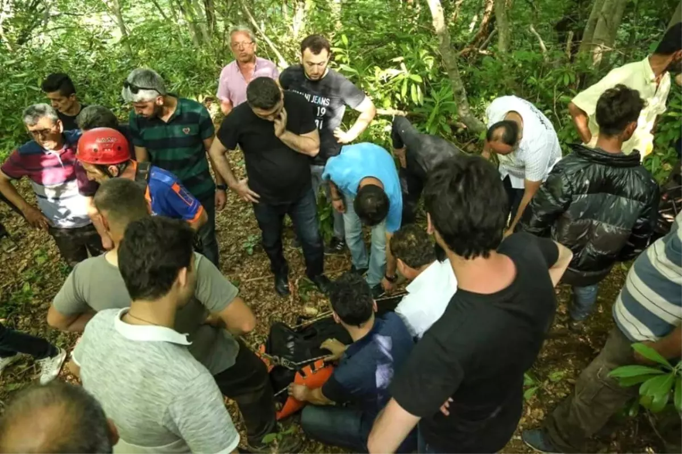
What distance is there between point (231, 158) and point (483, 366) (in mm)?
5500

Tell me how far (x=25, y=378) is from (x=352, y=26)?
587cm

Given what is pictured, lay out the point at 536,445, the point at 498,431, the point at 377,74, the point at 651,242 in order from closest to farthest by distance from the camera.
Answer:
the point at 498,431 < the point at 536,445 < the point at 651,242 < the point at 377,74

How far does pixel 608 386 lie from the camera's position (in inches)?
93.0

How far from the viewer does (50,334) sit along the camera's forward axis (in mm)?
4199

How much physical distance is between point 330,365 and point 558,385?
1639 mm

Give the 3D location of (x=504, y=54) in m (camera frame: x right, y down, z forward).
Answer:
(1.97, -2.08, 5.39)

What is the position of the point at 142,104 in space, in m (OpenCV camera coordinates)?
(-1.51, -0.93, 3.40)

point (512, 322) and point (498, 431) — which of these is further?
point (498, 431)

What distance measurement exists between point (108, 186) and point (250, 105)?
138 centimetres

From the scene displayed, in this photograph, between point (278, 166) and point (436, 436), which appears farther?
point (278, 166)

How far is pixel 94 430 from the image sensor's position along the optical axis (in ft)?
3.86

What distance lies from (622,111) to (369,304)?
1.86 metres

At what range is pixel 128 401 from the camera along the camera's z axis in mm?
1585

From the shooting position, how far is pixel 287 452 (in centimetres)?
304

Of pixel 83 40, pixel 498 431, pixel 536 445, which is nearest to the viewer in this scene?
pixel 498 431

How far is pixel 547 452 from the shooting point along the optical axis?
2.79 meters

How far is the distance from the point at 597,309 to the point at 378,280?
5.99 ft

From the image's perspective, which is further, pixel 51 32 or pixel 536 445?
pixel 51 32

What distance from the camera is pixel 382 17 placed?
6.52 m

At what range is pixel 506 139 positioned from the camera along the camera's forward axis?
3.30 metres

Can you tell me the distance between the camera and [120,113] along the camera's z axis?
7801 millimetres

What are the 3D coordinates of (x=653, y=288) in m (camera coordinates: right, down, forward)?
(1.48, 0.29, 2.12)
